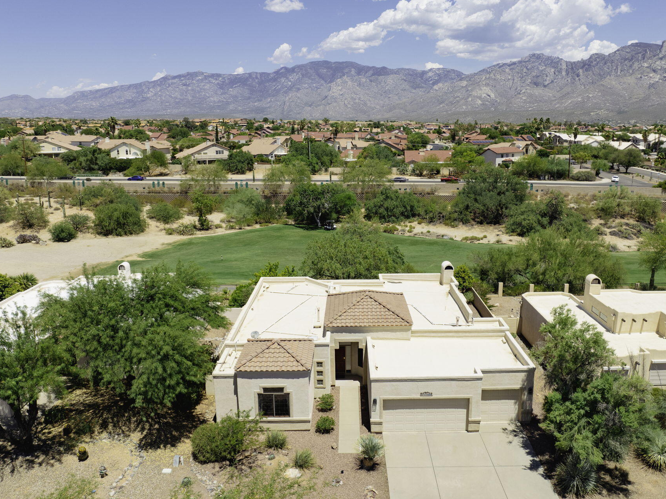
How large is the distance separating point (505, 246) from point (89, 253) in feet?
153

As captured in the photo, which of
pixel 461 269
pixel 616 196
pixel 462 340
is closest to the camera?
pixel 462 340

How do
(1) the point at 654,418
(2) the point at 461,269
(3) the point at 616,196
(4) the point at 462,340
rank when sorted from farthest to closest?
(3) the point at 616,196 → (2) the point at 461,269 → (4) the point at 462,340 → (1) the point at 654,418

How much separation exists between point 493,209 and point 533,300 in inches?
1629

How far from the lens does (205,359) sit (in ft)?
70.2

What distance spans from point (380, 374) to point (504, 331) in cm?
734

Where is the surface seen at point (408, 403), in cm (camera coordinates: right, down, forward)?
(314, 637, 2055)

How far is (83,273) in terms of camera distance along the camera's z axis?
23.3m

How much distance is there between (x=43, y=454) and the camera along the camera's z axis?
1966 cm

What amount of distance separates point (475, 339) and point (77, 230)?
57.9 m

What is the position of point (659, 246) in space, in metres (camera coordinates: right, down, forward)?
(25.61, -0.26, 38.10)

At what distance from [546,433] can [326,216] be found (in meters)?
52.7

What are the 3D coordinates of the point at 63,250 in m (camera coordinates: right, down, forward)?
(-30.60, 0.16, 57.87)

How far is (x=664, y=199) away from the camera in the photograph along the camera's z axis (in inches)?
2807

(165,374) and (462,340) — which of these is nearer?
(165,374)

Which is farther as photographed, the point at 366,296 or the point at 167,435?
the point at 366,296

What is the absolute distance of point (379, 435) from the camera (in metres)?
20.6

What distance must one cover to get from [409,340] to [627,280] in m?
28.3

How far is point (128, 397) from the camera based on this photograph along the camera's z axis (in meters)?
23.2

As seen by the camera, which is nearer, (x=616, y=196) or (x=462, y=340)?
(x=462, y=340)

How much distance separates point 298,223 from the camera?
236 ft

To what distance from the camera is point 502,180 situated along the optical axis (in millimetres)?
71924

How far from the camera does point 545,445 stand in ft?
64.7
